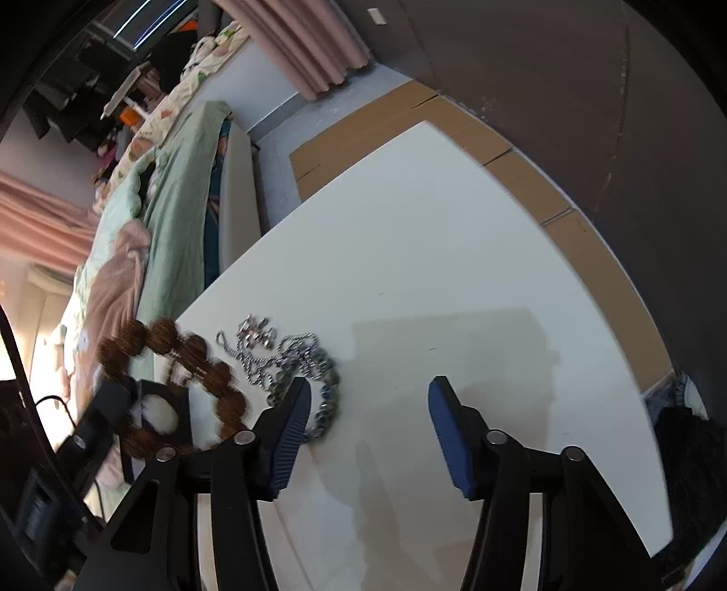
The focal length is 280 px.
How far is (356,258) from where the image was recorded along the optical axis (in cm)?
19.1

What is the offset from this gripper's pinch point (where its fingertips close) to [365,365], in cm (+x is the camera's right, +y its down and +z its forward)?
(-0.3, -0.5, 3.8)

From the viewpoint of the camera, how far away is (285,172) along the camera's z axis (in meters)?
1.068

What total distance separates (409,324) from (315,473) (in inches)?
4.51

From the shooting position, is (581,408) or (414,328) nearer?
(581,408)

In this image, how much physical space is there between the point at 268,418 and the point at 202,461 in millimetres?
29

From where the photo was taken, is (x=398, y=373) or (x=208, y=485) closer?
(x=208, y=485)

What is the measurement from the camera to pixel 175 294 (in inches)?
16.24

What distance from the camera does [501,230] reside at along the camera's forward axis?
0.478 feet

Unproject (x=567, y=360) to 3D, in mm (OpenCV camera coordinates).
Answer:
(99, 23, 112)

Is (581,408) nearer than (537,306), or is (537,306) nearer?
(581,408)

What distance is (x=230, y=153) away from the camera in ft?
2.924

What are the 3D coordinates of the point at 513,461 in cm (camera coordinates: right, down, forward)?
(4.1, 4.2, 6.4)

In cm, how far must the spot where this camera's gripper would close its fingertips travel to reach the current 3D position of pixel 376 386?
3.1

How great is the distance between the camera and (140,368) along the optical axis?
338mm

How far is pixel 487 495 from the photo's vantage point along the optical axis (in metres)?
0.062

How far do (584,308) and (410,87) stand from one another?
4.061 feet

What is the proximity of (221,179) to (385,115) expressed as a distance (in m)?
0.657

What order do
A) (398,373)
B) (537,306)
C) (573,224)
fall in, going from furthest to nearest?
(573,224) > (398,373) > (537,306)

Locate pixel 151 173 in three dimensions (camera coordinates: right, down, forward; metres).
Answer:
(-0.713, -0.461, 0.627)

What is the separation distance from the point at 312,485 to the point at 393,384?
90 millimetres

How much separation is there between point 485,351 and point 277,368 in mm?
145

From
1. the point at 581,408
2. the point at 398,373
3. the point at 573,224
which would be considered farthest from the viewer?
the point at 573,224

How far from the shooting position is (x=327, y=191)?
0.226m

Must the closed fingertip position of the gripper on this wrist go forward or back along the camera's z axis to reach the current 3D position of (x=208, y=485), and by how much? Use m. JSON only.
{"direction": "back", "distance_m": 0.067}

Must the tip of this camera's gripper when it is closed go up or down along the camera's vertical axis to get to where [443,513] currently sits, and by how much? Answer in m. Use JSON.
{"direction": "down", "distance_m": 0.071}

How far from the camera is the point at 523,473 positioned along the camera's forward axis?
0.059m
